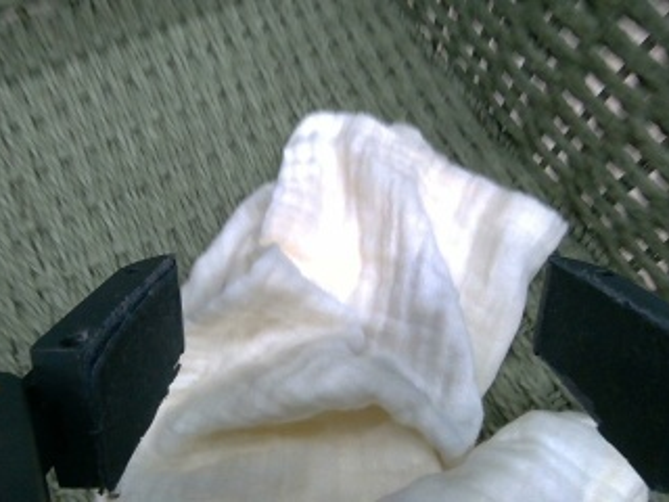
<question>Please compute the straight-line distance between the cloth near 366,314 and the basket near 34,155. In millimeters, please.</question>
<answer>About 160 mm.</answer>
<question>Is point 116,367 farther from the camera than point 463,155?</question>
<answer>No.</answer>
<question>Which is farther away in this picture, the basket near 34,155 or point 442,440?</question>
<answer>The basket near 34,155.</answer>
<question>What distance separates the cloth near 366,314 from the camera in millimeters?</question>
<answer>About 169 mm.</answer>
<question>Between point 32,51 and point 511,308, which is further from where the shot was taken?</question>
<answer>Point 32,51.</answer>
